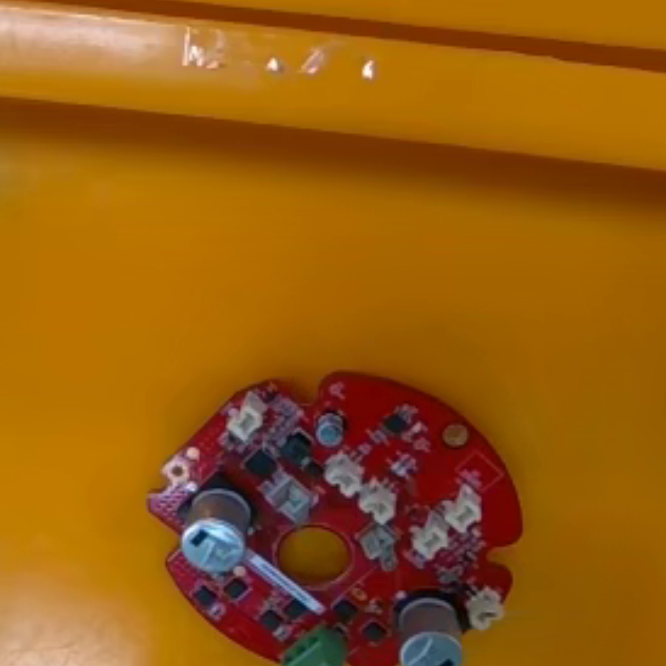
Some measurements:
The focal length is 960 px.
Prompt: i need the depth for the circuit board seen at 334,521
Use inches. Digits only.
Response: 9.6

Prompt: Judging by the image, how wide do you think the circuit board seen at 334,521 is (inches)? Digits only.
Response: 3.5

